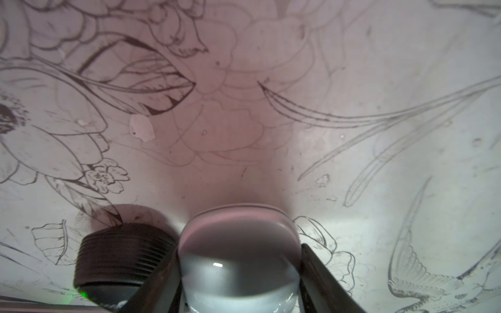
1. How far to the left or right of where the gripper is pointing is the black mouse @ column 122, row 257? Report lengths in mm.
Roughly 64 mm left for the black mouse @ column 122, row 257.
